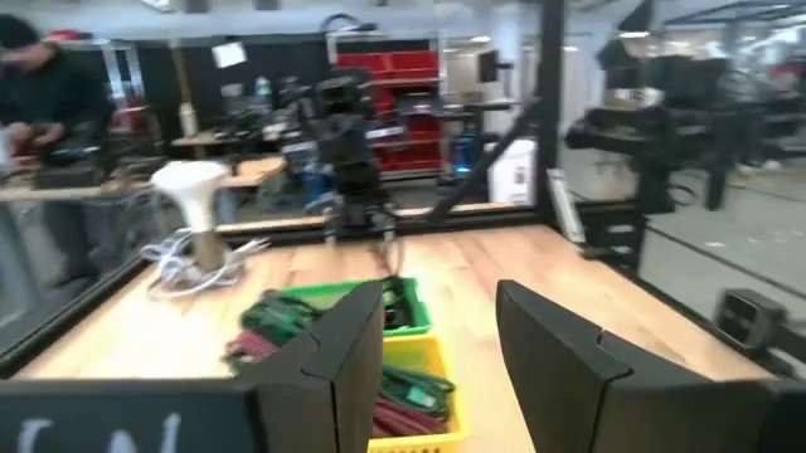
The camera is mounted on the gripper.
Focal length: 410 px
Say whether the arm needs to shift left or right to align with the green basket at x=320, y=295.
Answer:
left
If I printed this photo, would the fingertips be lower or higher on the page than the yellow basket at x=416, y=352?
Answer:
higher
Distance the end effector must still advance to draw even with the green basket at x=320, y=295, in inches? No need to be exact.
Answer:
approximately 12 in
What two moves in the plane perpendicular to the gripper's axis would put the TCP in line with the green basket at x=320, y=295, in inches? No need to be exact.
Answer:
left: 4 in; down: 7 in
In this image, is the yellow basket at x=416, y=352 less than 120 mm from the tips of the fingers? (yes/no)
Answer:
no
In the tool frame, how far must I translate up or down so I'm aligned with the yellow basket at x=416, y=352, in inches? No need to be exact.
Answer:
down: 6 in
